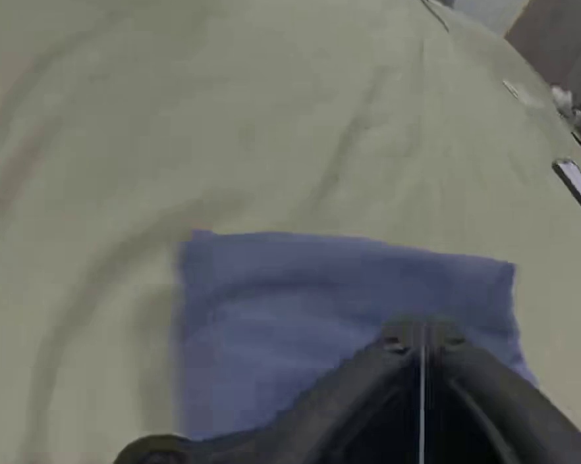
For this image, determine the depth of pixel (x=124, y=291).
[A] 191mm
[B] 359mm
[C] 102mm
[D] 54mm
A
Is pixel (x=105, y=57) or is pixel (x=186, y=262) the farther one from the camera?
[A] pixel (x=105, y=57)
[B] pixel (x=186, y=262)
A
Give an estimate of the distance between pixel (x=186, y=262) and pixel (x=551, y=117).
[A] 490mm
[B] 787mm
B
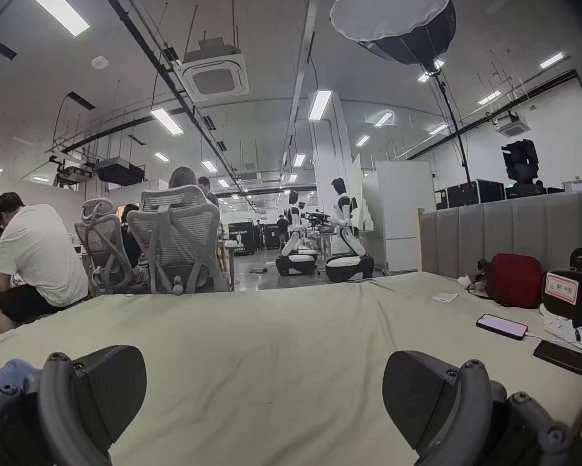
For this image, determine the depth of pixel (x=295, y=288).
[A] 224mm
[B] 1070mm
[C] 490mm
B
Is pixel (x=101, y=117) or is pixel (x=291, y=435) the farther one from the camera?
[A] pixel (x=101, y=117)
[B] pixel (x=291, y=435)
A
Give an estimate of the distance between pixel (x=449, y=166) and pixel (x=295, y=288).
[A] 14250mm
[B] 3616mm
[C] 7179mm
C
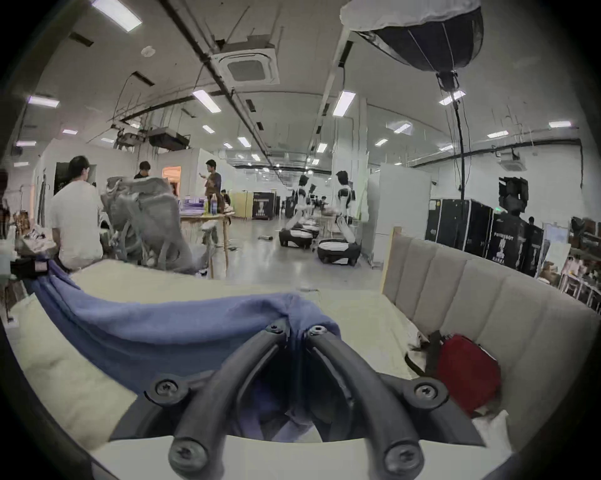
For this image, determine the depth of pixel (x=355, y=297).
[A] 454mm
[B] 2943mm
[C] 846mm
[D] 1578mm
C
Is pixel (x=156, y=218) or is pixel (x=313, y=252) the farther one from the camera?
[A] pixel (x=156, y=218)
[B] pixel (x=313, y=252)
B
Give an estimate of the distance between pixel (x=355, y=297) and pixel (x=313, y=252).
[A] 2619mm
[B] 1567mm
A
